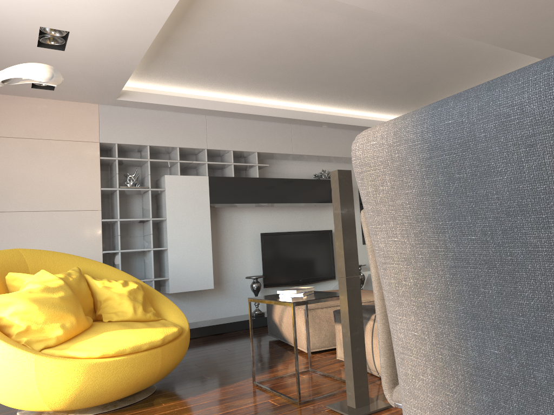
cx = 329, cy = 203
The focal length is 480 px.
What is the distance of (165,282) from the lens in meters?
5.19

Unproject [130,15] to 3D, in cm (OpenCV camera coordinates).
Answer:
(-134, -126, 320)

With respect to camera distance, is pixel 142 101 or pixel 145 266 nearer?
pixel 142 101

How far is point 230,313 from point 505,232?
19.0 feet

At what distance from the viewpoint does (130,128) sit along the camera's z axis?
505 centimetres

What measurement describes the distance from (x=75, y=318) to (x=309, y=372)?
1.53 meters

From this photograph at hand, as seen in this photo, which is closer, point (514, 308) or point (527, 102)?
point (527, 102)

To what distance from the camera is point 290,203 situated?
604 cm

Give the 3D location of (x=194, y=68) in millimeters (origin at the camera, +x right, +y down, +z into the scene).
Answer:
(-1312, -1311, 4635)

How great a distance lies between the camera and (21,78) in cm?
223

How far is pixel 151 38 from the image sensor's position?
11.6ft

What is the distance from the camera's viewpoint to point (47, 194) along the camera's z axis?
455cm

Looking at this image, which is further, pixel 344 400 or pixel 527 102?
pixel 344 400

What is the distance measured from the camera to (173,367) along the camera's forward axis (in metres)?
3.14

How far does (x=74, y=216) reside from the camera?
4656 millimetres

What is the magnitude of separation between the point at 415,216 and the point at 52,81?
216cm

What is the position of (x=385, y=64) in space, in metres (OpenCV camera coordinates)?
(0.58, -1.42, 4.88)

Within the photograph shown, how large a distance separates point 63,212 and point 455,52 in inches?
163

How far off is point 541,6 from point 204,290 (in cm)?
450

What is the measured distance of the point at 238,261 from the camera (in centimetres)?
595

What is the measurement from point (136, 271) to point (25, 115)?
190cm

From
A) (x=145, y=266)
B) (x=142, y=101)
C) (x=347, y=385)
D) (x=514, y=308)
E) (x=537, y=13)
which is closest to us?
(x=514, y=308)

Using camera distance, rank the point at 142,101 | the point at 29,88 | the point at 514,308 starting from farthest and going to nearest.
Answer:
the point at 142,101
the point at 29,88
the point at 514,308
